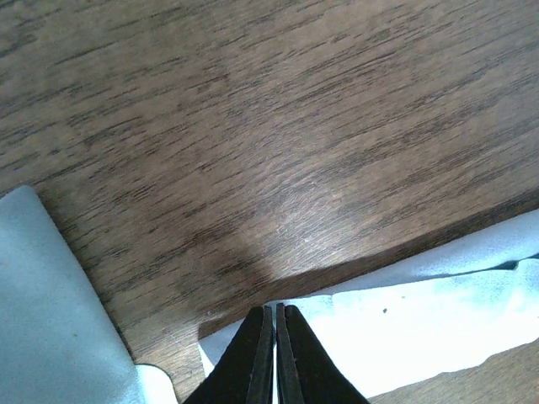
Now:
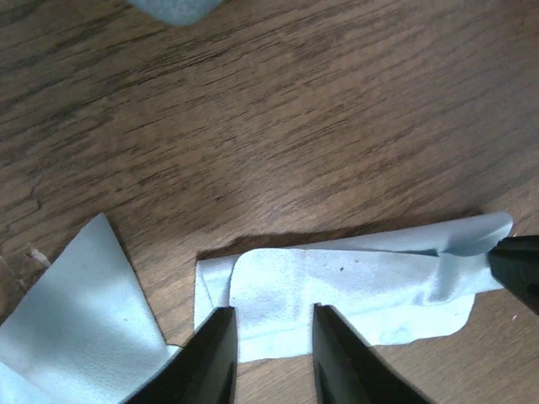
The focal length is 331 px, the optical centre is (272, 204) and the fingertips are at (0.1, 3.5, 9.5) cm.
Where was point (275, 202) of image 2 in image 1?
[286, 173]
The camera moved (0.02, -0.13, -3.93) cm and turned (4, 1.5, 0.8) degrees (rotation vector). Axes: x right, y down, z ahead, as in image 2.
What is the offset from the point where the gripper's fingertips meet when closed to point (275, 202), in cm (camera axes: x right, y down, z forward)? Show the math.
Match in image 1: (286, 173)
Lens distortion: small
Without the rotation = (286, 173) rotated by (-4, -1.5, -0.8) degrees = (277, 196)
Shift in y = 196 - 202 = -6 px, too small to triangulate
Depth ≈ 13.3 cm
Right of the camera = (x - centre x) * depth / focal length = (275 - 272) * 13.3 / 331 = 0.1 cm
Down from the camera = (y - centre y) * depth / focal length = (202 - 204) * 13.3 / 331 = -0.1 cm
Offset = (right, down, depth) - fingertips = (0.1, -0.1, 13.3) - (0.1, 3.5, 9.5) = (0.0, -3.6, 3.8) cm
Is that point where the fingertips would close? no
